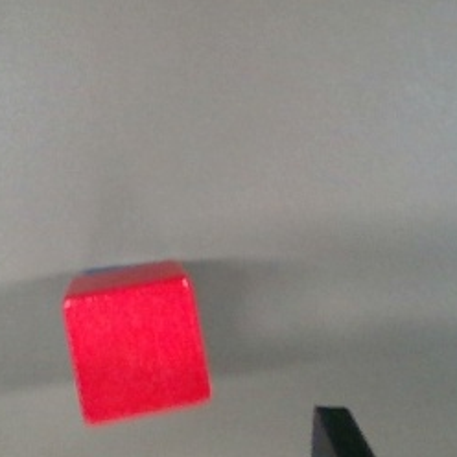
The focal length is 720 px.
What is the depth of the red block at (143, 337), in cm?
28.2
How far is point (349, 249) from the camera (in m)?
0.370
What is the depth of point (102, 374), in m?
0.281
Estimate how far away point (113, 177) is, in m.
0.365
